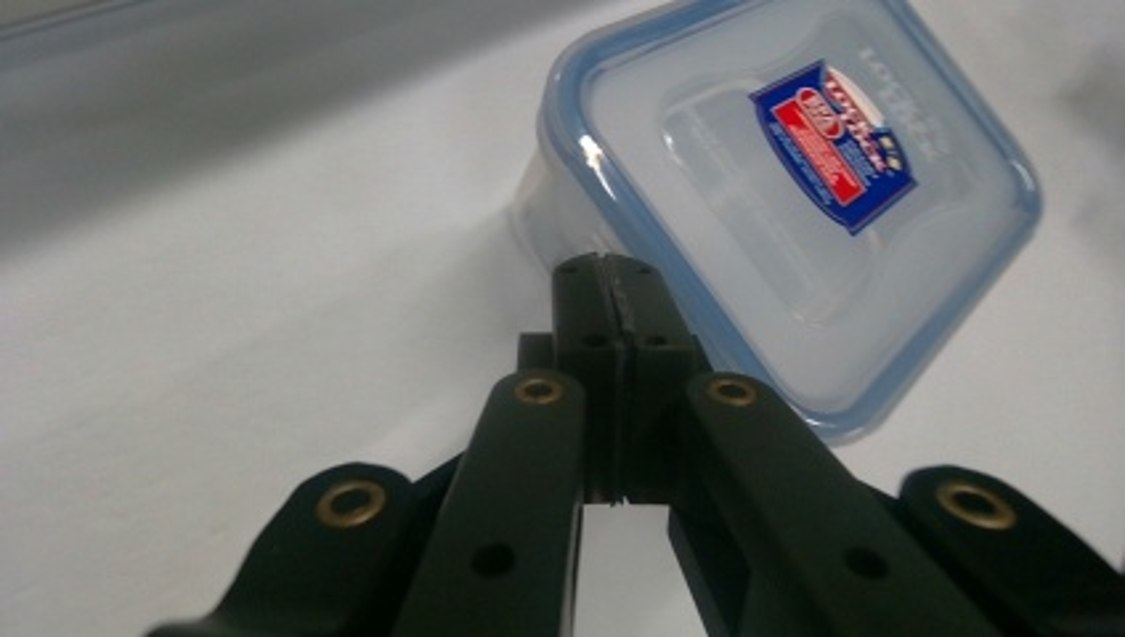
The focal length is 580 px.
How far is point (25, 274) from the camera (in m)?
0.11
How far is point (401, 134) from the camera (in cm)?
14.7
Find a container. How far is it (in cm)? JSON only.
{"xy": [778, 152], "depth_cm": 12.1}
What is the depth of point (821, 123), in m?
0.13
